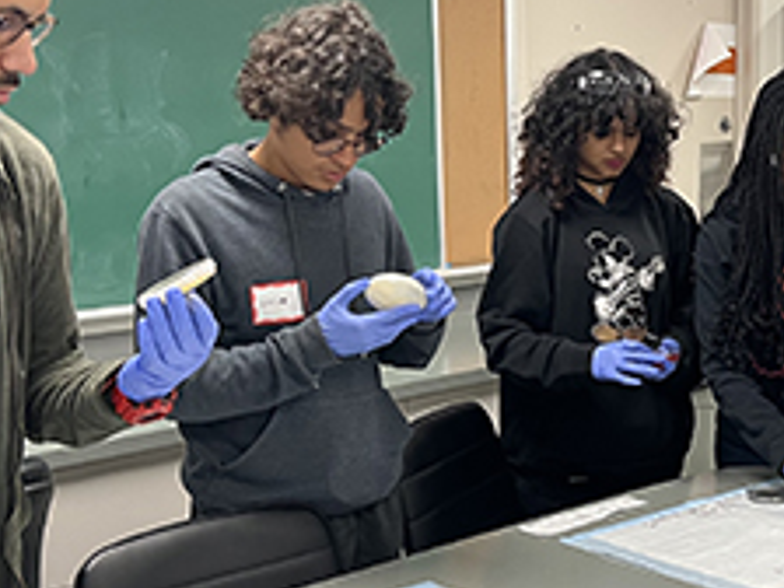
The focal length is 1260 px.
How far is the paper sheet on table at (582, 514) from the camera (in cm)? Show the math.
Edges: (525, 533), (644, 499)
Actual size ≈ 19.5 cm
Size in pixels = √((644 − 525)² + (533 − 499)²) = 124 px
Distance from the camera = focal length × actual size / size in pixels = 1260 × 19.5 / 124 = 198.1 cm
